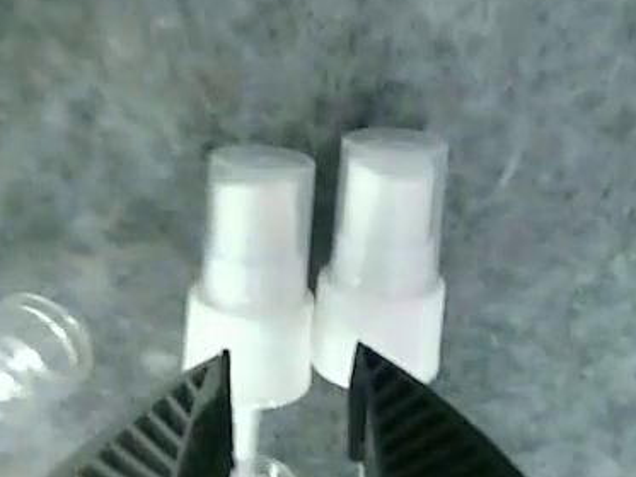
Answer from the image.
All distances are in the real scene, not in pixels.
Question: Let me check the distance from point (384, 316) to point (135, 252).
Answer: 47 mm

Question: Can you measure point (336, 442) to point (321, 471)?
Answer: 9 mm

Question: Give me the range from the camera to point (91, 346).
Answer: 150 mm

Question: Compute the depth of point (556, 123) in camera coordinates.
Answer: 132 mm

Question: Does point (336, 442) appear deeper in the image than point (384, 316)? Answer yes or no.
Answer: yes

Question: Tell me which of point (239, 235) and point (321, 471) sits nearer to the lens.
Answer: point (239, 235)

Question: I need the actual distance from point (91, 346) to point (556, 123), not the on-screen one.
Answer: 96 mm

